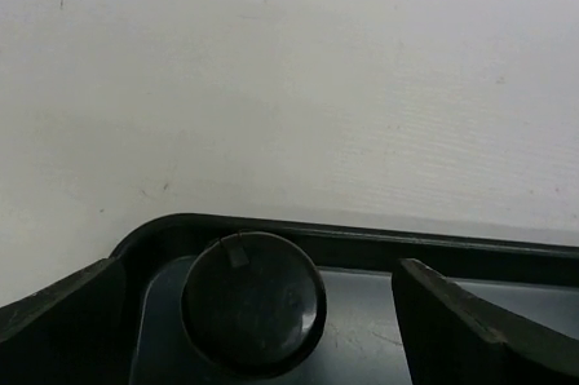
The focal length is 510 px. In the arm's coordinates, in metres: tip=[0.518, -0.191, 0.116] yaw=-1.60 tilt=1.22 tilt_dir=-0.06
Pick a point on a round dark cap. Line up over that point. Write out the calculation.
Round dark cap: at (253, 301)
Where the gripper would land: (255, 271)
Error right in the picture ≈ -0.001 m
Error up in the picture ≈ -0.010 m
Picture right, in the arm's axes = (cos(yaw), sin(yaw)) = (cos(-1.60), sin(-1.60)) = (-0.029, -1.000)
Picture up, in the arm's axes = (-sin(yaw), cos(yaw)) = (1.000, -0.029)
Move = error right · picture right + error up · picture up = -0.001 · (-0.029, -1.000) + (-0.010) · (1.000, -0.029) = (-0.010, 0.001) m
New position = tip + move = (0.518, -0.191) + (-0.010, 0.001) = (0.508, -0.190) m
Length of the move = √((-0.010)² + 0.001²) = 0.010 m
Lined up to begin with (within 0.02 m)? 0.010 < 0.02, so yes
